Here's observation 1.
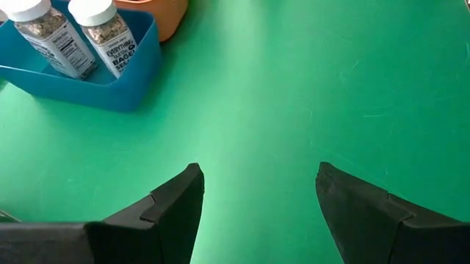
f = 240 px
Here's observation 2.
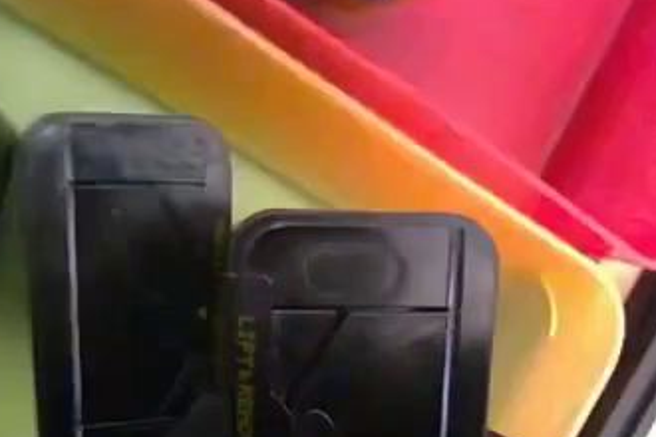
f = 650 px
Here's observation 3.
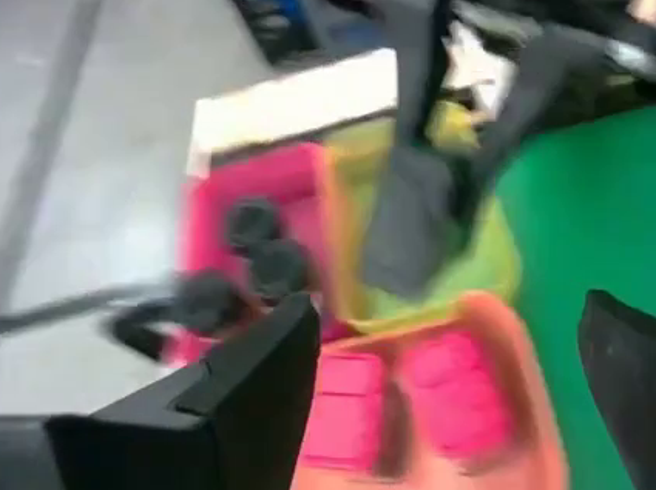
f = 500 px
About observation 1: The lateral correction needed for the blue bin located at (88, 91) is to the left.
